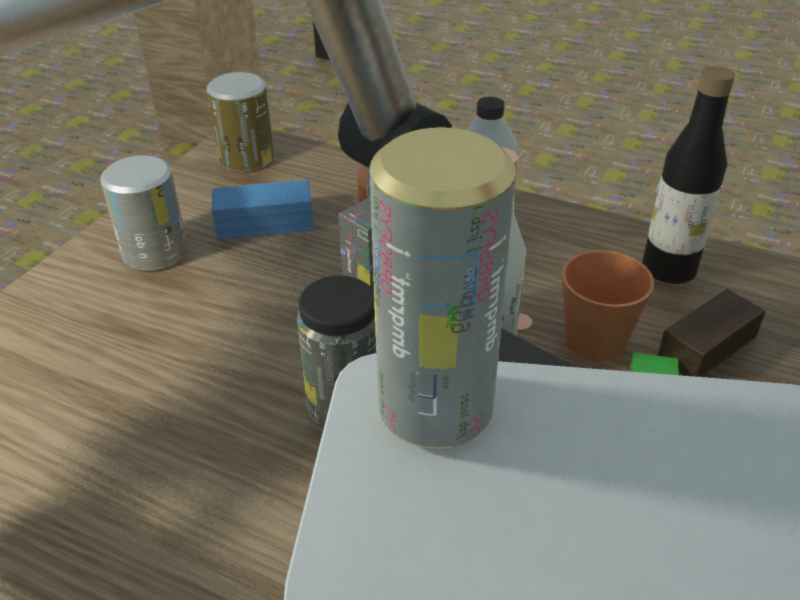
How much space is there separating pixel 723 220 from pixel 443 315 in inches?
100.28

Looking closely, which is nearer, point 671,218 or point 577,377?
point 577,377

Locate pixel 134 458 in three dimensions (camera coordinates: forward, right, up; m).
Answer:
(0.726, -0.233, -0.139)

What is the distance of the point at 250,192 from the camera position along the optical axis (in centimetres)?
97.6

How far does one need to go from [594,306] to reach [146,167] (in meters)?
0.49

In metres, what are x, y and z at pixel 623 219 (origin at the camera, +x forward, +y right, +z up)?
(1.001, 0.270, 0.097)

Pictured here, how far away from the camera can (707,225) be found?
2.836 ft

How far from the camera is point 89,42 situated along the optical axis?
12.325 ft

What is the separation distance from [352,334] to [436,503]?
1.102 feet

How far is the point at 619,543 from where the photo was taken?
0.33 meters

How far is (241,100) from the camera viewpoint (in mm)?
1023

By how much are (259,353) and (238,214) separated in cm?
20.6

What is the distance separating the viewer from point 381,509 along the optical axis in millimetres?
343

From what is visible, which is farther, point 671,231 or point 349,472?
point 671,231

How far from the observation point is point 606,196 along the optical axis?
274.7 cm

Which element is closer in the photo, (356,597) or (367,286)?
(356,597)

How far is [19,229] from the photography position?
2629mm
